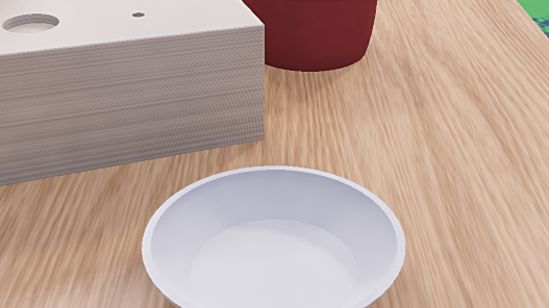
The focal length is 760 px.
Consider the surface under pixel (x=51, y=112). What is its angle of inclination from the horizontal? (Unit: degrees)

90°

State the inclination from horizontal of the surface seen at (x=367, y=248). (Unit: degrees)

42°

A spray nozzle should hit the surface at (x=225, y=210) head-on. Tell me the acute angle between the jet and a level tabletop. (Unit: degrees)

47°

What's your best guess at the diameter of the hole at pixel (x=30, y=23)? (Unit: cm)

2cm

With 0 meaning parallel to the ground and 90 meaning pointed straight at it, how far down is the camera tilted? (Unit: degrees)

31°

